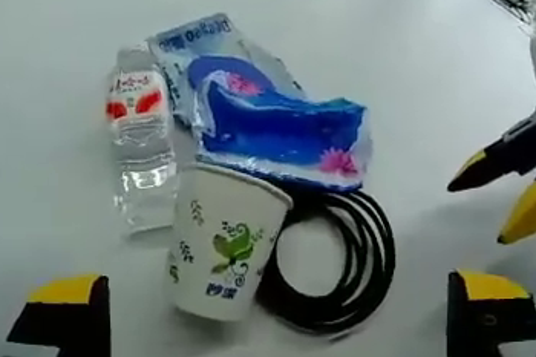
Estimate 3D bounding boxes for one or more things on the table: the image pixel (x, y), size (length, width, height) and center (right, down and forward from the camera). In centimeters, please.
white paper cup: [228, 222], [7.4, 6.2, 7.7], [-2.9, 4.9, 19.0] cm

